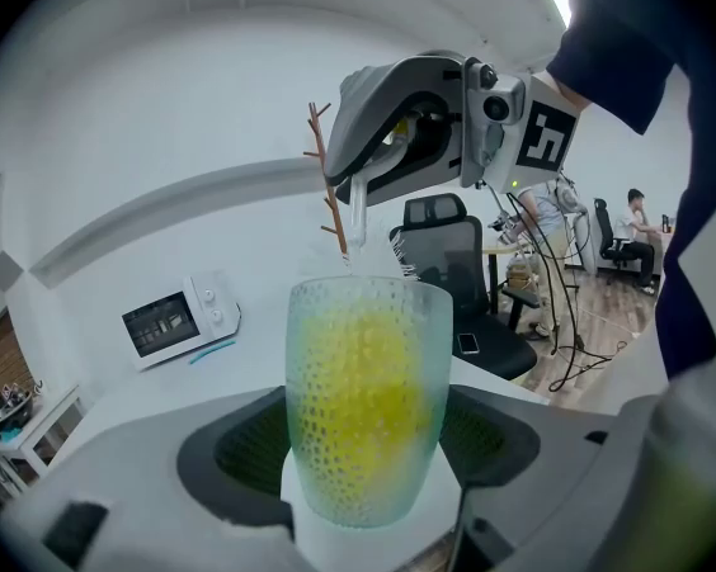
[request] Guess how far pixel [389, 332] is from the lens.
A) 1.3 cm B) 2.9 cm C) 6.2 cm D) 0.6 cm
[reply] C
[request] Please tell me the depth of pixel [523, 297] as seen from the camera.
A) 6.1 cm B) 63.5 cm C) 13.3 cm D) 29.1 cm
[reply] B
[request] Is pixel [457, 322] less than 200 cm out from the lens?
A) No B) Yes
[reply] B
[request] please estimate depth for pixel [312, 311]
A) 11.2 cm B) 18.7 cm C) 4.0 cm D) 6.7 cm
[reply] D
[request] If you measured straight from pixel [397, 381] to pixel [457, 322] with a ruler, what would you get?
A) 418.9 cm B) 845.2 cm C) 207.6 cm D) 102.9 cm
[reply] D
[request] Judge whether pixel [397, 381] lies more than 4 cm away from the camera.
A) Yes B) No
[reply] A
